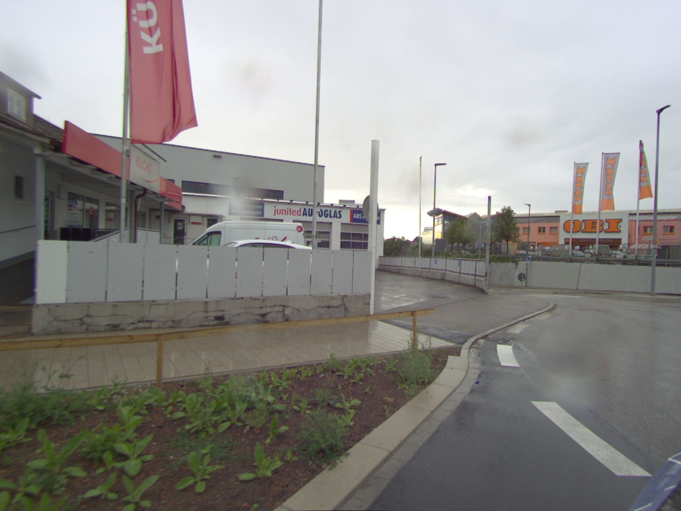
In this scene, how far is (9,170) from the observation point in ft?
37.6

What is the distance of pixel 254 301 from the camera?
25.9 feet

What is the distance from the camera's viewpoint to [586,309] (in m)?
13.2

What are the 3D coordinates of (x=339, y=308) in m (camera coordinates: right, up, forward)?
(-0.01, -1.08, 8.93)

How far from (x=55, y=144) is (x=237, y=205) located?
21677mm

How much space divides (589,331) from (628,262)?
27.7 m

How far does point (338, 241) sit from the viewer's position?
107ft

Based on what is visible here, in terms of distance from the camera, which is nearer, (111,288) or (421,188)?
(111,288)

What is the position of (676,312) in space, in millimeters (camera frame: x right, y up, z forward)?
(10226, -1669, 12827)

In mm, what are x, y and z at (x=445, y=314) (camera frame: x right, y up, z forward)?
(2610, -1412, 10483)

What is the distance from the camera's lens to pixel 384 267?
3311 centimetres

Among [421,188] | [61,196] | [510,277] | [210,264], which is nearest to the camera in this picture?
[210,264]

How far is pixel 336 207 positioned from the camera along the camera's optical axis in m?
32.5

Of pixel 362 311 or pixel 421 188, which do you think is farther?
pixel 421 188

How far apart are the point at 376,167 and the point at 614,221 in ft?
233

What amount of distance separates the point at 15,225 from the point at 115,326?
25.5 ft

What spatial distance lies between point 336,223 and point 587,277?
20986mm

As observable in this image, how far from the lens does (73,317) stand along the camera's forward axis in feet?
20.8

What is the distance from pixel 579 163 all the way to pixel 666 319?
3009cm

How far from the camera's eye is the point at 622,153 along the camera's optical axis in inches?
1293

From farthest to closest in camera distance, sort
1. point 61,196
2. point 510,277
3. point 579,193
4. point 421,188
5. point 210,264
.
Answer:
1. point 510,277
2. point 579,193
3. point 421,188
4. point 61,196
5. point 210,264

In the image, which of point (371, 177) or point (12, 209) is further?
point (12, 209)

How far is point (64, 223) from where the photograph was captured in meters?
16.6
